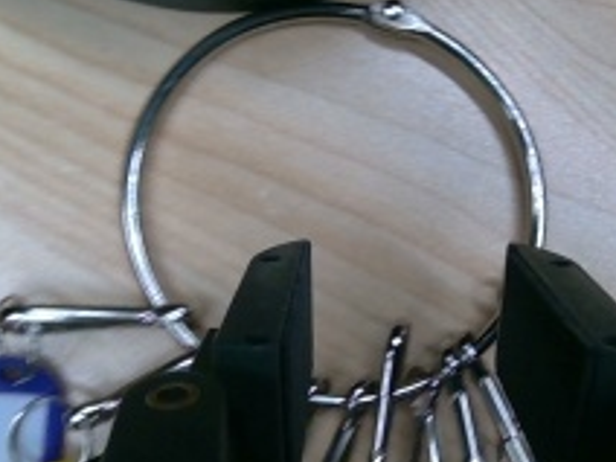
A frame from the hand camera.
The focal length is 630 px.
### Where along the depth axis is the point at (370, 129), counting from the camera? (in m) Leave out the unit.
0.137

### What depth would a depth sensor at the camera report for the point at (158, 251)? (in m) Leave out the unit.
0.135

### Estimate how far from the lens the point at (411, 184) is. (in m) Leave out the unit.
0.137

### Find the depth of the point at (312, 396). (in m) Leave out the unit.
0.130

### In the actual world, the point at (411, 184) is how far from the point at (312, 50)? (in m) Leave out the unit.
0.035

